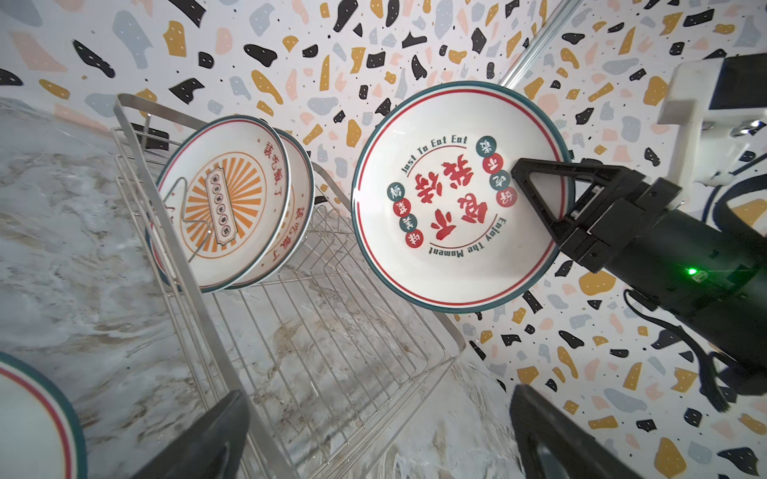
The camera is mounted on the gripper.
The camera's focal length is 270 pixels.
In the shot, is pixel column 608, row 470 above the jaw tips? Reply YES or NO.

NO.

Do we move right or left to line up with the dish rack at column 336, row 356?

Left.

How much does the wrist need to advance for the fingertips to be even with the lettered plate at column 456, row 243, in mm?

181 millimeters.

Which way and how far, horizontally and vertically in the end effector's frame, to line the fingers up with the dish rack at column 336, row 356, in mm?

Left by 54 millimeters; down by 196 millimeters.

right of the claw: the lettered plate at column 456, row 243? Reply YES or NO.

YES.

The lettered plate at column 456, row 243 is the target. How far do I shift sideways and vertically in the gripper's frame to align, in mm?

Right by 81 millimeters; down by 25 millimeters.

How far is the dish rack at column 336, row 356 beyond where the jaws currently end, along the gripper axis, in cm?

21 centimeters.

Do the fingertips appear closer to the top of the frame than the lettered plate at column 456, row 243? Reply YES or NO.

NO.

